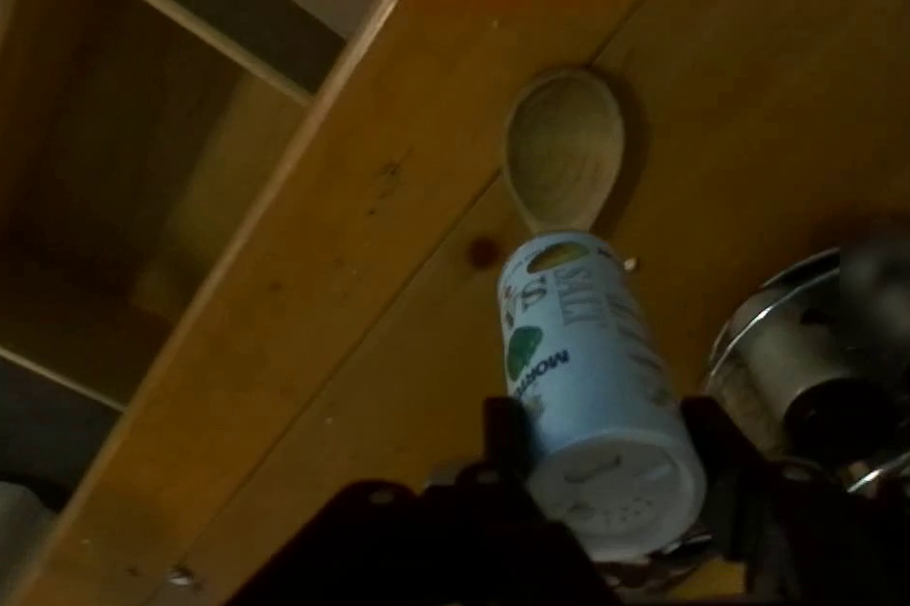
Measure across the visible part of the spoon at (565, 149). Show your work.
Physical span ≈ 5.6 cm
Edges: (503, 153), (624, 146)
Apparent span = √((624 - 503)² + (153 - 146)²) = 121 px
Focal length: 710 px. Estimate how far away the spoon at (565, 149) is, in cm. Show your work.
Distance from the camera = focal length · physical span / apparent span = 710 · 5.6 / 121 = 32.9 cm
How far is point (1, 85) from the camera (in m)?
0.46
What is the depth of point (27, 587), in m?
0.58
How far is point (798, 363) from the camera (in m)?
0.32
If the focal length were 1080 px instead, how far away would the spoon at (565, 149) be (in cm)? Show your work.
Distance from the camera = focal length · physical span / apparent span = 1080 · 5.6 / 121 = 50.0 cm
